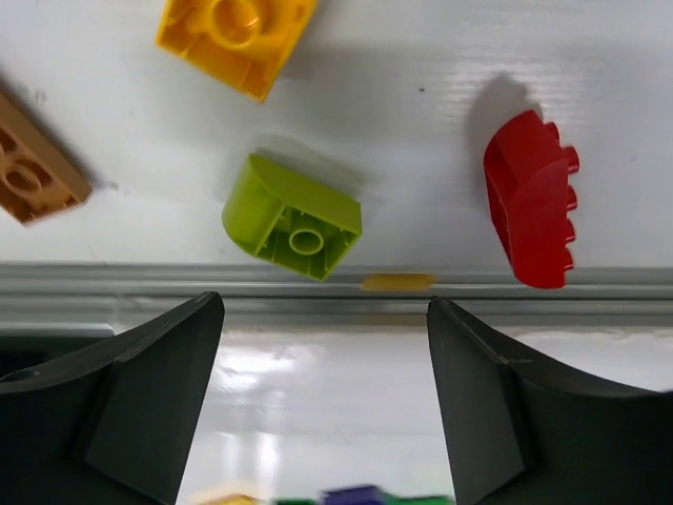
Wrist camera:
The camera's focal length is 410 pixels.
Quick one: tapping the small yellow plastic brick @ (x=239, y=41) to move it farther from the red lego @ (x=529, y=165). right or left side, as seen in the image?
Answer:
right
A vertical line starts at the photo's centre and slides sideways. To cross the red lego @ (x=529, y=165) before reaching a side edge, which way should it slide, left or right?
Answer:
right
